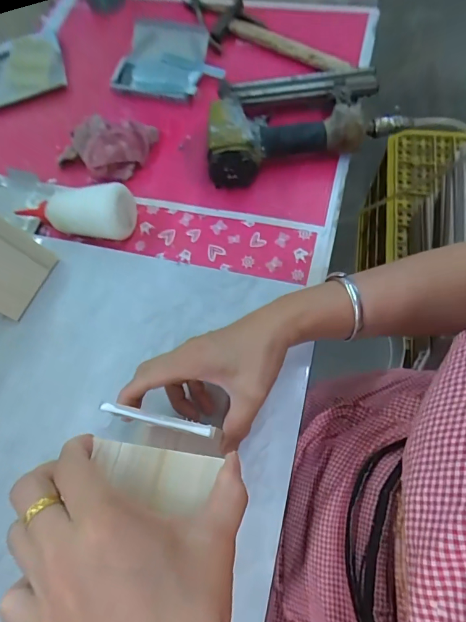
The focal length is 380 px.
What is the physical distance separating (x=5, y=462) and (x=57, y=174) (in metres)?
0.38

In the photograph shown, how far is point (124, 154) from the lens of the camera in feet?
1.67

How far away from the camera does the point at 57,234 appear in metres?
0.49

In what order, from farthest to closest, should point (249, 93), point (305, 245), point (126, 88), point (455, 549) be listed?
point (126, 88) > point (249, 93) > point (305, 245) > point (455, 549)

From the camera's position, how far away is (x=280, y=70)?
0.61 m

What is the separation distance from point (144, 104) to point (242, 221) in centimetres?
26.0

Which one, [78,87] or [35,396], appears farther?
[78,87]

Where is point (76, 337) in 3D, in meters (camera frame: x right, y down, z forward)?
(-0.171, 0.029, 0.420)

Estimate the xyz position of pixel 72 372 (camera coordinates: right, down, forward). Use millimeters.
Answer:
(-172, 66, 412)

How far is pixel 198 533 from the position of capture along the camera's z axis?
0.20 metres

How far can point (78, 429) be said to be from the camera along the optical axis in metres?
0.40

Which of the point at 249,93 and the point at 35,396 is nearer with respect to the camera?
the point at 35,396

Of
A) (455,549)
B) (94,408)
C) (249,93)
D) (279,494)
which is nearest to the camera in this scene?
(455,549)

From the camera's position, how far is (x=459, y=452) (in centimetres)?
19.3

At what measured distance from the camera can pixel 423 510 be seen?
0.20 metres

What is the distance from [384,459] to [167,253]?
1.065 ft

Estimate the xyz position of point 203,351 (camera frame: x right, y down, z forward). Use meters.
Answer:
(-0.025, 0.034, 0.322)

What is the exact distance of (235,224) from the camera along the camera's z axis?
47.8 cm

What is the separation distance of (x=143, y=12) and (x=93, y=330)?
1.864 feet

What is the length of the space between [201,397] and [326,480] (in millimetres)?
150

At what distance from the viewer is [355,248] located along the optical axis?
1.14m

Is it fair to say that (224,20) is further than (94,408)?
Yes

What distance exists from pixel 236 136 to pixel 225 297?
0.19m
